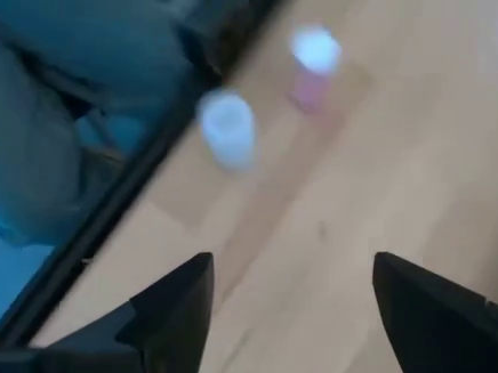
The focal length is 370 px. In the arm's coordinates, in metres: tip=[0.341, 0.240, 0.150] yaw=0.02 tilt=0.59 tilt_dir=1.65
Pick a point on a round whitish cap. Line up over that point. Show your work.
Round whitish cap: at (315, 46)
Going straight down, the gripper lands at: (281, 278)
Gap right in the image ≈ 0.021 m
Gap up in the image ≈ 0.139 m
Image right, in the arm's axes = (cos(yaw), sin(yaw)) = (cos(0.02), sin(0.02)) = (1.000, 0.020)
Image up, in the arm's axes = (-sin(yaw), cos(yaw)) = (-0.020, 1.000)
Move = gap right × image right + gap up × image up = 0.021 × (1.000, 0.020) + 0.139 × (-0.020, 1.000) = (0.018, 0.139) m
Goal = tip + move = (0.341, 0.240) + (0.018, 0.139) = (0.359, 0.379) m
Distance to move = √(0.018² + 0.139²) = 0.140 m
Lined up to begin with (within 0.02 m)? 0.140 ≥ 0.02, so no
